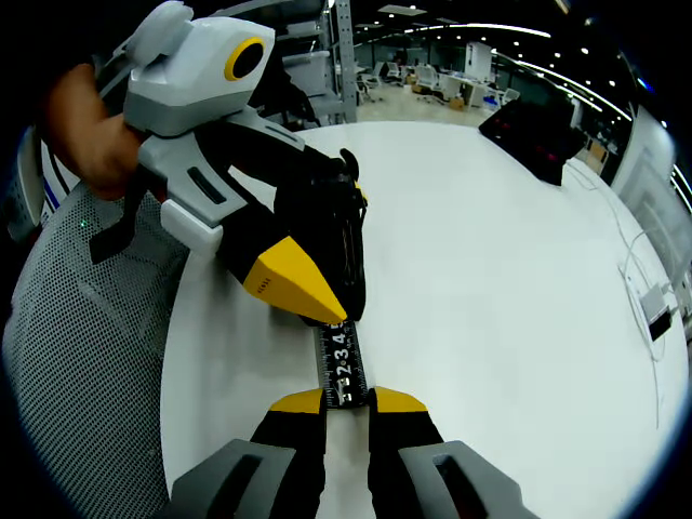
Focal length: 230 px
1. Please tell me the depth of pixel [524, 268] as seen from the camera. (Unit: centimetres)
It's roughly 16.6cm from the lens.
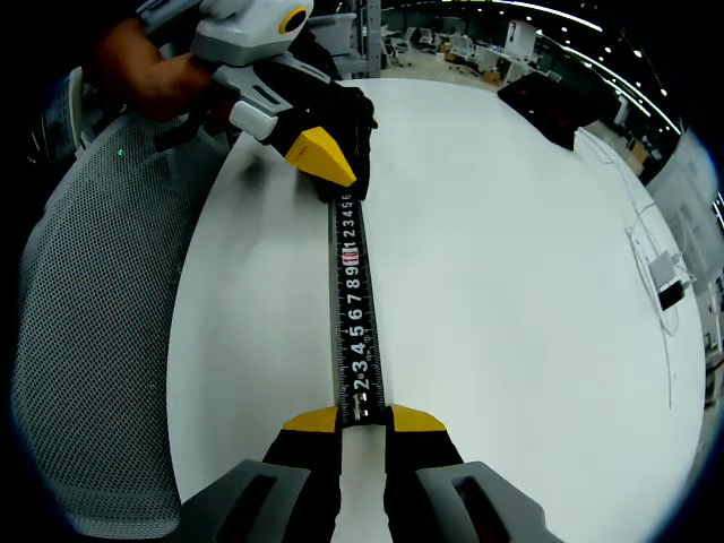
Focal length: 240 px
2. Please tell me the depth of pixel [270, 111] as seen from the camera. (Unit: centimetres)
It's roughly 12.1cm from the lens.
